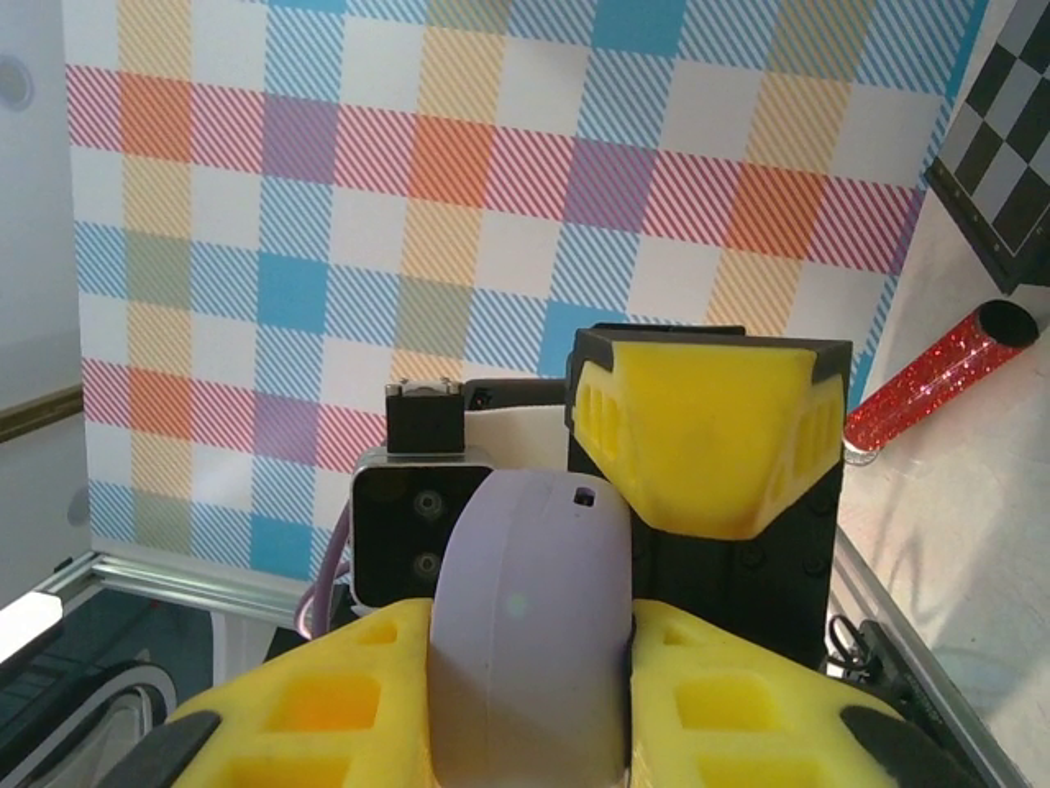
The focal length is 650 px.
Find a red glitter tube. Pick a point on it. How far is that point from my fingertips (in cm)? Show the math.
Where the fingertips would meet: pixel (527, 639), depth ≈ 9.3 cm
Red glitter tube: pixel (996, 329), depth ≈ 41.5 cm
Ahead = object depth − fingertip depth = 41.5 − 9.3 = 32.2 cm
Right of the fingertips ≈ 31.0 cm
Down from the fingertips ≈ -7.9 cm
Distance = √(ahead² + right² + down²) = √(32.2² + 31.0² + (-7.9)²) = 45.4 cm
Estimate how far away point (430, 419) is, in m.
0.18
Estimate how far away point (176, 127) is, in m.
0.73
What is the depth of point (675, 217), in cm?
68.7
